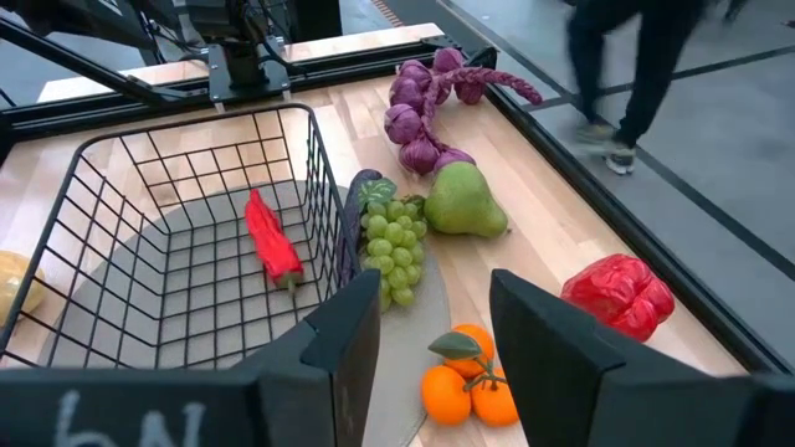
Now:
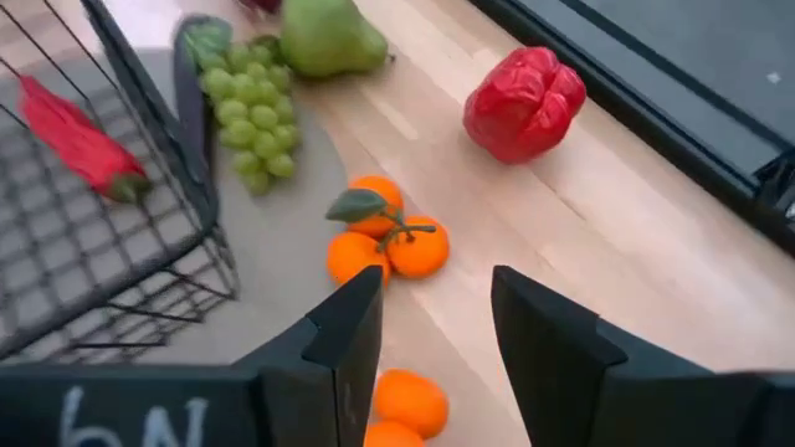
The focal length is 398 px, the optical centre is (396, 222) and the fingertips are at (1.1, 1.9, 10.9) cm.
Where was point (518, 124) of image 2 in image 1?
[607, 316]
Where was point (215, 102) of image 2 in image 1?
[369, 236]
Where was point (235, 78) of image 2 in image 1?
[389, 224]
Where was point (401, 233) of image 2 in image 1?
[487, 381]
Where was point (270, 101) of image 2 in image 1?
[408, 245]
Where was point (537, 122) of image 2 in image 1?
[624, 319]
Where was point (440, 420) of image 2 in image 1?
out of view
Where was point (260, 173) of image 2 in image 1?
[387, 297]
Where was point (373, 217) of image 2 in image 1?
[467, 360]
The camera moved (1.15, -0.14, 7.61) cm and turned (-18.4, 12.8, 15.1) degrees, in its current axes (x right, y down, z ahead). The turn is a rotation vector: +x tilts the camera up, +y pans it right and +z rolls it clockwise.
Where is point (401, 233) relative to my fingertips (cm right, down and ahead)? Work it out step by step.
In image 1: (487, 381)
Lens distortion: small
Corrected for the turn = (487, 381) rotated by (18.4, -12.8, -15.1) degrees = (413, 229)
Disparity in x = 413 − 401 = 12 px
Pixels from centre = 413 − 396 = 17 px
Depth = (focal length × move right − pixels from centre × move ahead) ÷ disparity = (398 × 1.15 − 17 × 7.61) ÷ 12 = (457.7 − 129.37) ÷ 12 = 328.33 ÷ 12 = 27.4 cm
Right of the camera = (x − centre x) × depth ÷ focal length = (401 − 396) × 27.4 ÷ 398 = 0.3 cm
Down from the camera = (y − centre y) × depth ÷ focal length = (233 − 222) × 27.4 ÷ 398 = 0.8 cm
From the fingertips = (right, down, depth) − fingertips = (0.3, 0.8, 27.4) − (1.1, 1.9, 10.9) = (-0.8, -1.1, 16.5) cm
Would closing now pinch that exact spot? no
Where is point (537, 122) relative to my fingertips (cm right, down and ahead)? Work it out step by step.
In image 1: (624, 319)
Lens distortion: small, but there's too little parallax to triangulate reliably
Depth by eye ≈ 26.5 cm
Right of the camera = (x − centre x) × depth ÷ focal length = (537 − 396) × 26.5 ÷ 398 = 9.4 cm
Down from the camera = (y − centre y) × depth ÷ focal length = (122 − 222) × 26.5 ÷ 398 = -6.7 cm
From the fingertips = (right, down, depth) − fingertips = (9.4, -6.7, 26.5) − (1.1, 1.9, 10.9) = (8.3, -8.6, 15.6) cm
Would closing now pinch that exact spot? no
